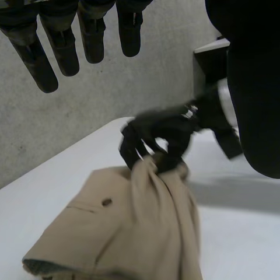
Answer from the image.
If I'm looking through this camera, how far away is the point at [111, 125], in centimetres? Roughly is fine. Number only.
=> 93
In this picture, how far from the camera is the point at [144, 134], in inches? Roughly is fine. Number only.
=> 13
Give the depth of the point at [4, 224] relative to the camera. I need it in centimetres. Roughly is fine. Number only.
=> 45
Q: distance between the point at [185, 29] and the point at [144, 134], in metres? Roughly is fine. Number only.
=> 1.48
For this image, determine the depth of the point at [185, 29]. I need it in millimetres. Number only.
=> 1571
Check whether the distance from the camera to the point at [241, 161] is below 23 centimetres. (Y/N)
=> N
